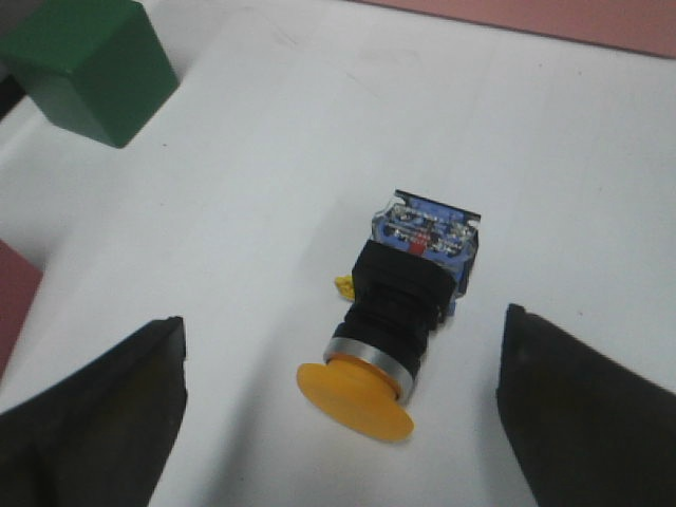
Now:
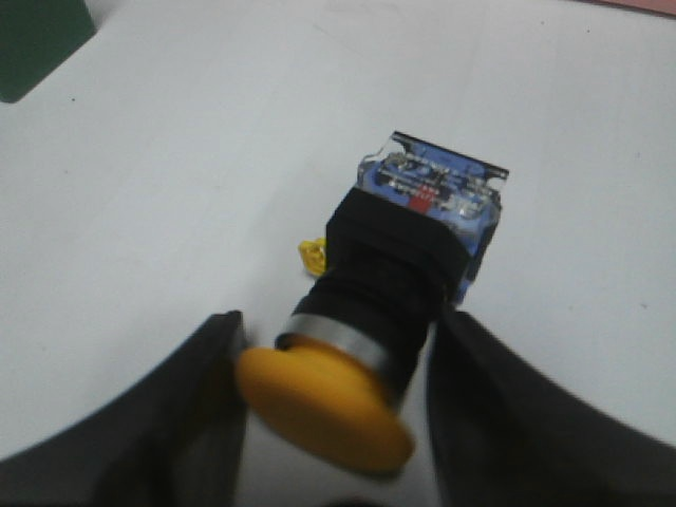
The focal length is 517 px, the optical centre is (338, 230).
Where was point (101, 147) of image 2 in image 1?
[187, 184]
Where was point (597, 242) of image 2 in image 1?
[553, 264]
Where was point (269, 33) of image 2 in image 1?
[311, 82]
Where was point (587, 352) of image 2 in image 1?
hidden
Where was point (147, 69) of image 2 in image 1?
[218, 117]
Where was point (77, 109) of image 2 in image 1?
[168, 153]
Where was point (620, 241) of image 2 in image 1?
[572, 264]
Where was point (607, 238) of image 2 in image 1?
[562, 261]
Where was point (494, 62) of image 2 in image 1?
[493, 106]
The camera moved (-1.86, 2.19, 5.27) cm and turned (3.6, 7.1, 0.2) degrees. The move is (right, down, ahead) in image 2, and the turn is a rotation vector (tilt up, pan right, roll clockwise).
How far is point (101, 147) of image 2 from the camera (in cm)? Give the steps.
Match in image 1: (187, 184)
Lens distortion: small
Corrected for the turn = (187, 184) rotated by (-3.6, -7.1, -0.2) degrees = (115, 216)
Shift in y = 216 - 147 = 69 px
Pixels from centre = 216 - 230 = -14 px
Depth = (focal length * move down - pixels from centre * move ahead) / shift = (517 * 2.19 - (-14) * 5.27) / 69 = (1132.23 - (-73.78)) / 69 = 1206.01 / 69 = 17.5 cm
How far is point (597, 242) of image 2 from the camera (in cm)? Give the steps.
Match in image 1: (553, 264)
Lens distortion: small
Corrected for the turn = (553, 264) rotated by (-3.6, -7.1, -0.2) degrees = (482, 294)
Shift in x = 482 - 597 = -115 px
Pixels from centre = 482 - 338 = 144 px
Depth = (focal length * move right - pixels from centre * move ahead) / shift = (517 * (-1.86) - 144 * 5.27) / (-115) = (-961.62 - 758.88) / (-115) = -1720.5 / (-115) = 15.0 cm
